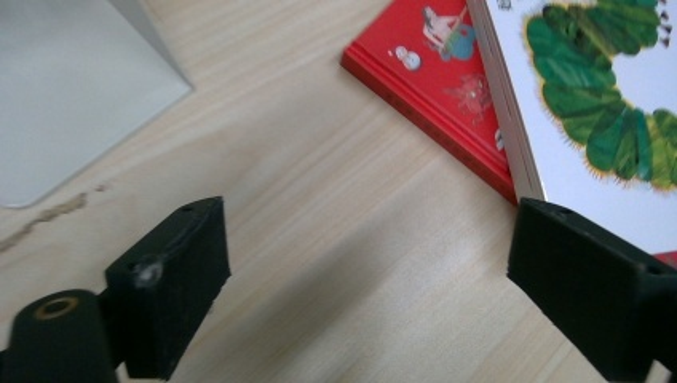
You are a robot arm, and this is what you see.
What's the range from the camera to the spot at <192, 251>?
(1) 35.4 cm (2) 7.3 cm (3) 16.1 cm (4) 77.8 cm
(2)
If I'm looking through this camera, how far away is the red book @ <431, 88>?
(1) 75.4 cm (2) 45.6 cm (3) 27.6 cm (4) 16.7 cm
(4)
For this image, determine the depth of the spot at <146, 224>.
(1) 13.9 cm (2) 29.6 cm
(1)
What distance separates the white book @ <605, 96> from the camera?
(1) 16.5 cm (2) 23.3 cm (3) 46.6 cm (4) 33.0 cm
(1)
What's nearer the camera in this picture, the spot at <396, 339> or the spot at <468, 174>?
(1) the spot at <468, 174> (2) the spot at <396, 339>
(2)
